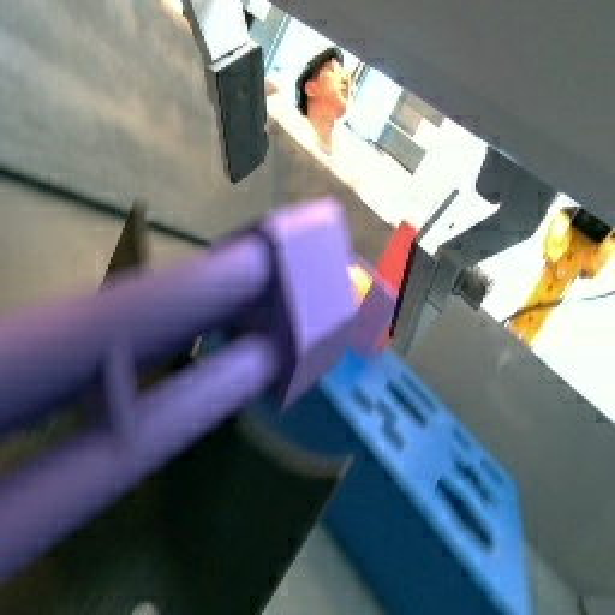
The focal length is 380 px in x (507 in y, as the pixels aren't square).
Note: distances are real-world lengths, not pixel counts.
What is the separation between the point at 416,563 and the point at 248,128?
0.19m

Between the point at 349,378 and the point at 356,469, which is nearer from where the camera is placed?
the point at 356,469

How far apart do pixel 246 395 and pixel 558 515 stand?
0.48m

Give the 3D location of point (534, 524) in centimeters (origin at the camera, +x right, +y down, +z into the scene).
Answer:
(27.9, 19.5, 44.3)

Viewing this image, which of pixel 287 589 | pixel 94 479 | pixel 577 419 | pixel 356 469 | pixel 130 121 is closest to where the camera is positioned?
pixel 94 479

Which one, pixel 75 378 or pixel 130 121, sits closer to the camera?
pixel 75 378

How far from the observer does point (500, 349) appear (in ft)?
1.60

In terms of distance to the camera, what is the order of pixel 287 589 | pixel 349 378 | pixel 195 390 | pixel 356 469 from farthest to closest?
pixel 349 378 → pixel 356 469 → pixel 287 589 → pixel 195 390

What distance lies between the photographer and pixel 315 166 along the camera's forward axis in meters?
0.62

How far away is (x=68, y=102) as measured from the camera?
0.31 metres

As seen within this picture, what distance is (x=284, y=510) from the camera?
0.393 ft

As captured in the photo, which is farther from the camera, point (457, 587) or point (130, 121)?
point (130, 121)

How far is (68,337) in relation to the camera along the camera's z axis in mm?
96

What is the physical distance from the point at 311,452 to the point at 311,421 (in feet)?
0.05

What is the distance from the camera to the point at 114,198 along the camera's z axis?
1.126ft

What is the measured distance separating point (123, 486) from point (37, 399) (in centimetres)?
2.7

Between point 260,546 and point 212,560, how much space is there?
0.80 inches

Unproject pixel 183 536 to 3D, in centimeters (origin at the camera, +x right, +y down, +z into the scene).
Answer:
(-4.2, 6.3, 13.6)

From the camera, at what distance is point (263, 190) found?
587 mm

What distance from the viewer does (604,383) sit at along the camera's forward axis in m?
1.53

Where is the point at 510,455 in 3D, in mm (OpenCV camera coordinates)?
(262, 138, 464)

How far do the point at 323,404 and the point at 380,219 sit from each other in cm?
38.9

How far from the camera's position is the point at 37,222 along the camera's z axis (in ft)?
0.84
